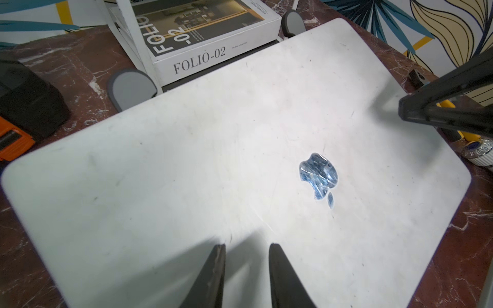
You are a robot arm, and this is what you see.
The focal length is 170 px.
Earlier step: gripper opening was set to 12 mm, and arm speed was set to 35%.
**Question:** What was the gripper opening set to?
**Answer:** 12 mm

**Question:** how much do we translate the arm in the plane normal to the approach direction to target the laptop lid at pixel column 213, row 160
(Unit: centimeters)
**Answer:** left by 2.2; up by 3.2

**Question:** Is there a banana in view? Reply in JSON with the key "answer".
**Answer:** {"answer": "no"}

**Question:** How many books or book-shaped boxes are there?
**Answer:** One

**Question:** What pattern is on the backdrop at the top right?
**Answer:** Leaves with line details

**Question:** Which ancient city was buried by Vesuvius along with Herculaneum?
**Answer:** Pompeii

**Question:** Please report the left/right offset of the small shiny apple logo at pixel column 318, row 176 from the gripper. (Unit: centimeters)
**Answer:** right by 5.7

